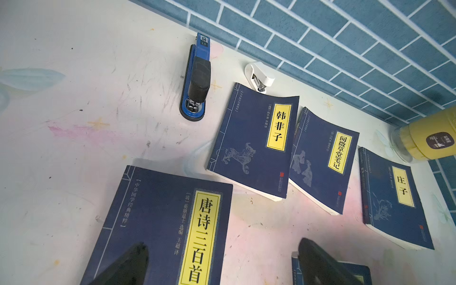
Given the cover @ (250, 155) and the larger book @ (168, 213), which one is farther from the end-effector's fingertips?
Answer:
cover
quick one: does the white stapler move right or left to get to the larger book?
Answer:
left
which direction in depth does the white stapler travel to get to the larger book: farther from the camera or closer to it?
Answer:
closer
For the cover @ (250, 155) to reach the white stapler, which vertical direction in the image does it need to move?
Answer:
up
